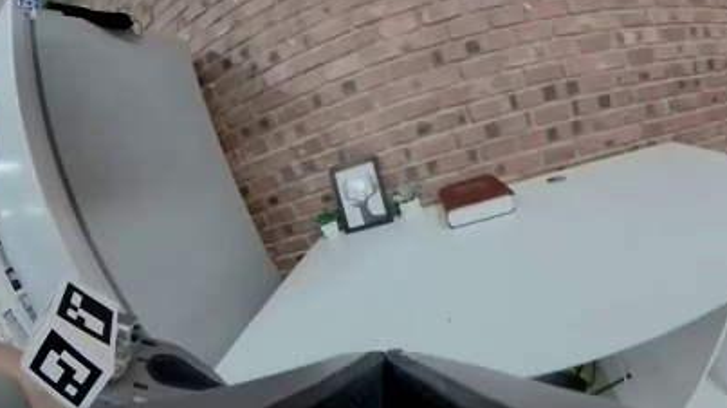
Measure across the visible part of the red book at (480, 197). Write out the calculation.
Real size ≈ 16.4 cm
Endpoints: (443, 208), (511, 189)
Size in pixels = √((511 − 443)² + (208 − 189)²) = 71 px
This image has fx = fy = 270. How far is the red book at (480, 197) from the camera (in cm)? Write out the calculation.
Distance = focal length × real size ÷ size in pixels = 270 × 16.4 ÷ 71 = 62.4 cm
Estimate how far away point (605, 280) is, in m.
0.308
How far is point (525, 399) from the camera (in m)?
0.064
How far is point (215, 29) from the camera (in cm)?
69.2
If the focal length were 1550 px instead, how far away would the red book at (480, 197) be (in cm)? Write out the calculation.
Distance = focal length × real size ÷ size in pixels = 1550 × 16.4 ÷ 71 = 358.0 cm
